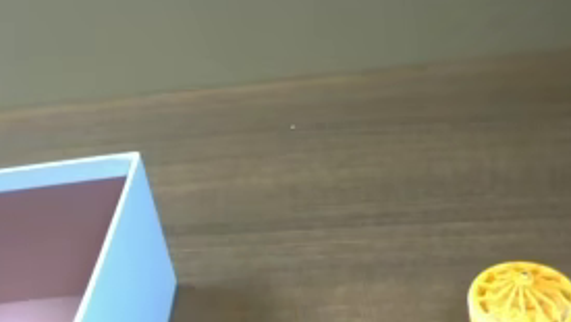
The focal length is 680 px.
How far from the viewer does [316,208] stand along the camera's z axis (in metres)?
0.449

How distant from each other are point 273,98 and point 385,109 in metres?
0.106

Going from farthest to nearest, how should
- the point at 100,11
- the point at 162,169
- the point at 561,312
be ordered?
the point at 100,11
the point at 162,169
the point at 561,312

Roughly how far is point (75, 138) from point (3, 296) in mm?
216

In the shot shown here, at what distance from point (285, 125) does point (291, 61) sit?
10.0 cm

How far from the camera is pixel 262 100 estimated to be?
0.604m

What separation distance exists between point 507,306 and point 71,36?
0.478 m

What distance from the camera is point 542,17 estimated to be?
593mm

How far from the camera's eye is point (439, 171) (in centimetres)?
46.6

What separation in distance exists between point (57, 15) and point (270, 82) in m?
0.211

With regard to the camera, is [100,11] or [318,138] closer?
[318,138]

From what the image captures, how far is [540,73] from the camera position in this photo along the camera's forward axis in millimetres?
568

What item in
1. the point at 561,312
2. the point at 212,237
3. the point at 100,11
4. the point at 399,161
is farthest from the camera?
the point at 100,11

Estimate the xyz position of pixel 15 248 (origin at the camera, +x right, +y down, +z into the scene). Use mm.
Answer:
(-153, 49, 389)

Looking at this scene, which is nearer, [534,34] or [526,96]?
[526,96]

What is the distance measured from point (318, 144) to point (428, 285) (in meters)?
0.178

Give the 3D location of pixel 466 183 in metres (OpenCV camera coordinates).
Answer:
(0.120, 0.014, 0.450)

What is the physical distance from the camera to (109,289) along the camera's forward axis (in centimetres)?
29.1

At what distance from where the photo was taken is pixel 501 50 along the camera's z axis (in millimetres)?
613

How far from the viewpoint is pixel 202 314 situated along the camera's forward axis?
38.1 centimetres

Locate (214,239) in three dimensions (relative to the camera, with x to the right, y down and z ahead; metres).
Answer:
(-0.045, 0.049, 0.437)

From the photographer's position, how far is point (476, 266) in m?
0.380

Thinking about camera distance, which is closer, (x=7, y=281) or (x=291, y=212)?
(x=7, y=281)
